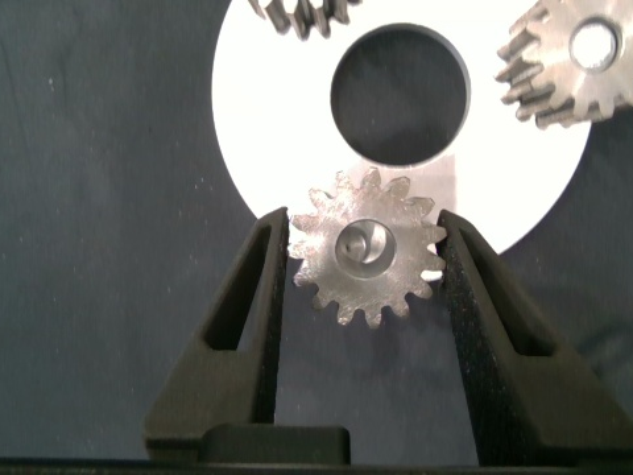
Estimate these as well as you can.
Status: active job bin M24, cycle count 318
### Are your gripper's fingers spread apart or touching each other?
They are spread apart, with a gear between them.

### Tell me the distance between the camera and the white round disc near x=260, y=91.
15.3 centimetres

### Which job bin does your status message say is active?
Bin M24

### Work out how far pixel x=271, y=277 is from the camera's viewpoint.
9.5 centimetres

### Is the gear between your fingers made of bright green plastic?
No, the gear between your fingers is silvery grey and looks metallic.

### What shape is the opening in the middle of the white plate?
The opening is round.

